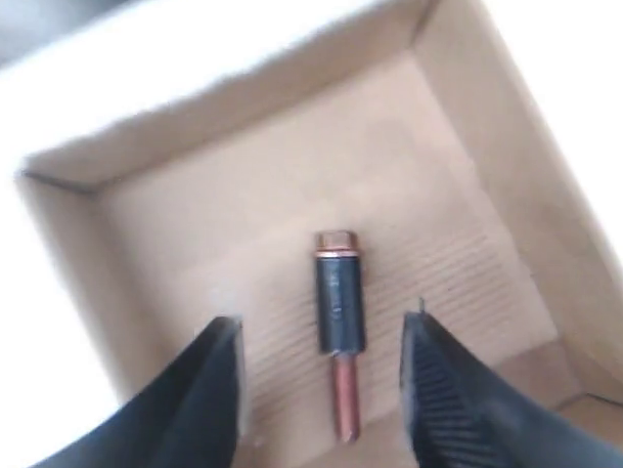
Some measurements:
Q1. What's the extra depth of pixel (429, 422) beyond pixel (154, 443) in millimeters?
A1. About 28 mm.

Q2. What's the extra depth of pixel (398, 92) beyond pixel (554, 445) in millimeters?
A2. About 165 mm.

Q3. What's the extra depth of pixel (307, 142) beyond pixel (481, 458) in millimeters?
A3. About 160 mm.

Q4. Depth of pixel (206, 438) from the viewer in millimeters?
A4. About 86 mm.

Q5. I need the actual distance from pixel (554, 445) to pixel (307, 142), not the on-screen one. (Unit: millimeters)
A5. About 180 mm.

Q6. What is the direct line distance between pixel (481, 458) and pixel (154, 443) in millimeters?
A6. About 44 mm.

